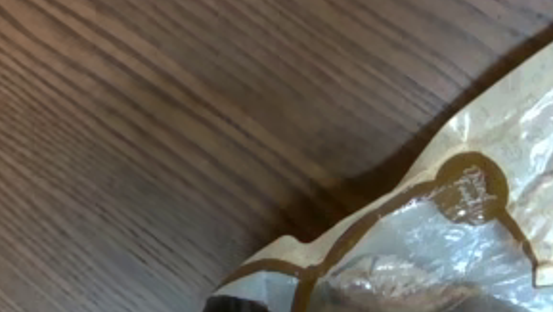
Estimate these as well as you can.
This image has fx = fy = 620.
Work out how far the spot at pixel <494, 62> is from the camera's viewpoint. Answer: Its depth is about 9 in.
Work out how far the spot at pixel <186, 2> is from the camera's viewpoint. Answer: Its depth is about 9 in.
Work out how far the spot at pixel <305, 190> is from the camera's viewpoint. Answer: Its depth is about 9 in.
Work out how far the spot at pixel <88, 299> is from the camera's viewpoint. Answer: Its depth is about 10 in.
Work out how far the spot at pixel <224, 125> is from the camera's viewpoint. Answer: Its depth is about 9 in.
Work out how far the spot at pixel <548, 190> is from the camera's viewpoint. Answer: Its depth is about 8 in.
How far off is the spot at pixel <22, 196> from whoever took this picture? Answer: Close to 9 in.
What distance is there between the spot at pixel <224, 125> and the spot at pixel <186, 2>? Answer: Somewhere around 2 in.
